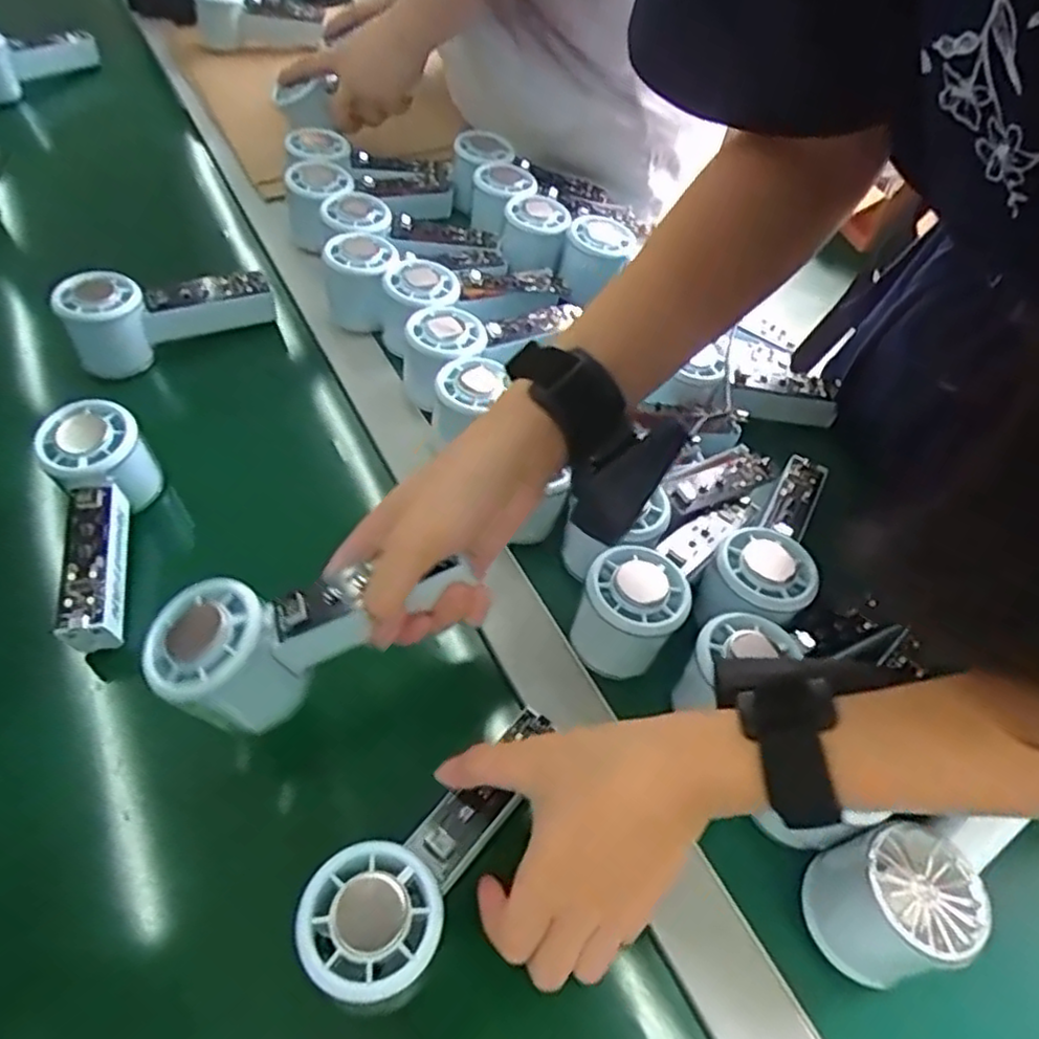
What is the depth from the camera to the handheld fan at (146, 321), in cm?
55.5
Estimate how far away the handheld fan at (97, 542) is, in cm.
43.7
